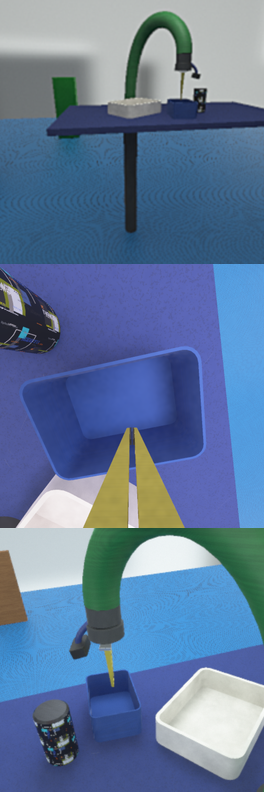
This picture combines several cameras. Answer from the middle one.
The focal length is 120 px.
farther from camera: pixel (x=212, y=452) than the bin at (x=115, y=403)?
Yes
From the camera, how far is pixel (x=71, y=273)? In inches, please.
5.4 inches
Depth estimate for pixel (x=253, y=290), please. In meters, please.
0.918 meters
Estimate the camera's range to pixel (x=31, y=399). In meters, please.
0.109 meters
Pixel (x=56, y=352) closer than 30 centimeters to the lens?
Yes
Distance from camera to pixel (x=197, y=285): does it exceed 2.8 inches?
Yes
